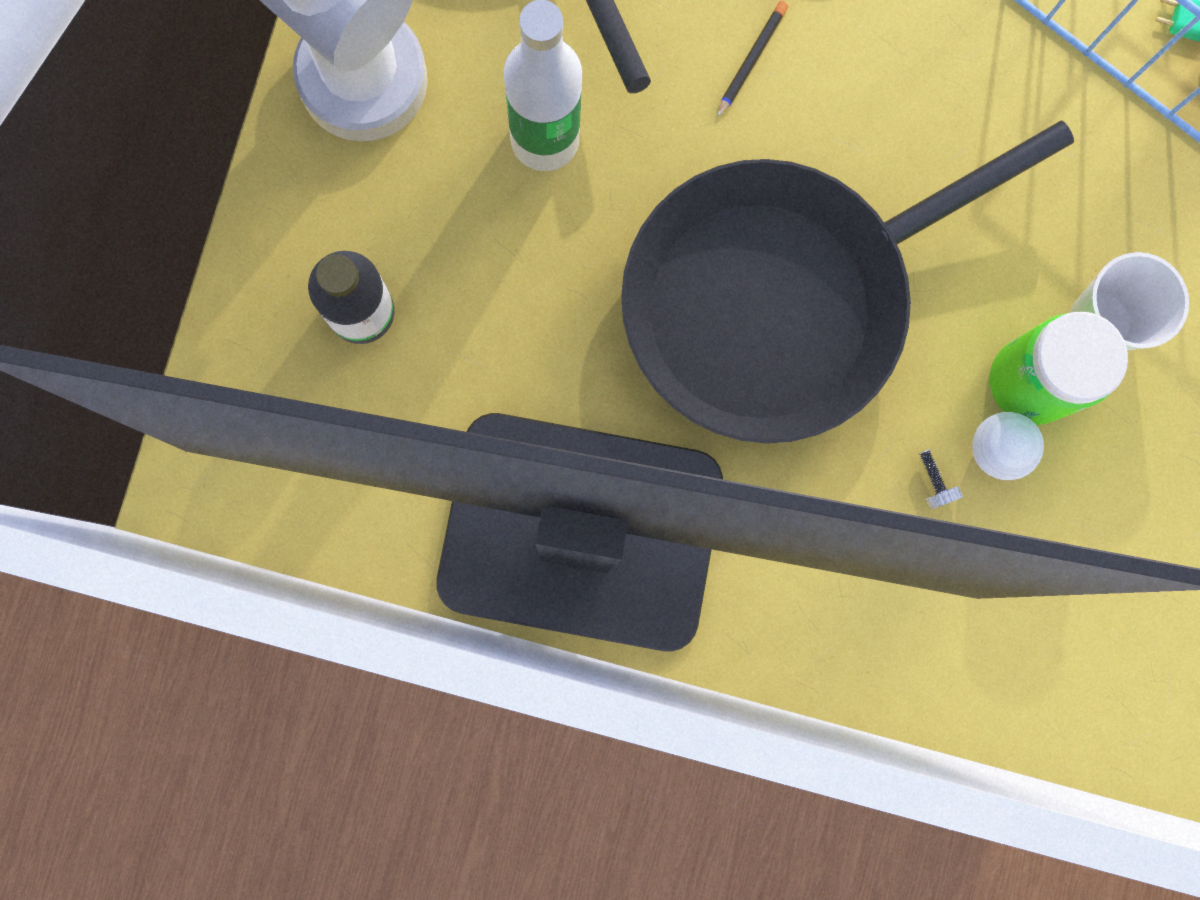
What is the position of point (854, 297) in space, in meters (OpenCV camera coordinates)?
(0.218, -0.131, 1.146)

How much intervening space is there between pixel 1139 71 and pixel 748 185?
1.159 ft

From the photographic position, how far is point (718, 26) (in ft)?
3.862

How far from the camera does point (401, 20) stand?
3.326ft

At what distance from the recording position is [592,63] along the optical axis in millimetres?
1170

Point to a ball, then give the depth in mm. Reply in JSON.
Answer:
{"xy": [1008, 446], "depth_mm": 1082}

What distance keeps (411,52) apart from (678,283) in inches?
11.75

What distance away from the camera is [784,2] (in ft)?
3.843

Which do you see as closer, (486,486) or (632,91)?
(486,486)

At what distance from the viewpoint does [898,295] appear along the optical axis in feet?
3.654

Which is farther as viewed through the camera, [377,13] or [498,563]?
[498,563]

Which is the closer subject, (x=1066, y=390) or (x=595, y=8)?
(x=1066, y=390)

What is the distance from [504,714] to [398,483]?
1003mm

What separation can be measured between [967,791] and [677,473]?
0.196 meters

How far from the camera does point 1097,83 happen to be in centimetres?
118.1

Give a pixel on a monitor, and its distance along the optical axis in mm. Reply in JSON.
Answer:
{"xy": [586, 509], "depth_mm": 833}

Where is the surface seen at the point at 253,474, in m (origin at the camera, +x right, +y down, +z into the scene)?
(-0.290, 0.020, 1.117)

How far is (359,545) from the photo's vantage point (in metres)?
1.112

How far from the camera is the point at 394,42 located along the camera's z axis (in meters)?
1.130
